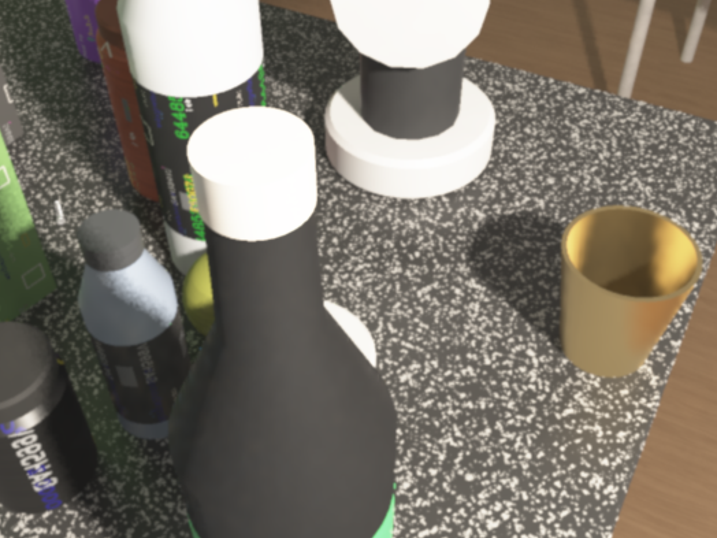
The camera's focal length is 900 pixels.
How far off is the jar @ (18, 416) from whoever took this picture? 417 millimetres
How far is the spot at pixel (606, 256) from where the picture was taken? 546 millimetres
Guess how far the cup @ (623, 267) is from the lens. 549 millimetres
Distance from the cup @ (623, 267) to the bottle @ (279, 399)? 349 millimetres
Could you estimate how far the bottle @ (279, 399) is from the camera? 253 millimetres
